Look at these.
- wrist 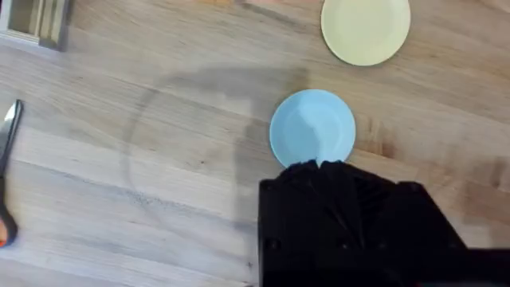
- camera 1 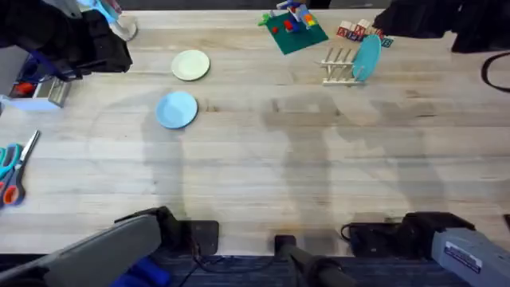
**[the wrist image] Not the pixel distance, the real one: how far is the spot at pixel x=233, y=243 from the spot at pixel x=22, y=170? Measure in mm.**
300 mm

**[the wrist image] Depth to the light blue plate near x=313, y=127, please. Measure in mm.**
389 mm

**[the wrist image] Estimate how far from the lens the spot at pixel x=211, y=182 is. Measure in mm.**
398 mm

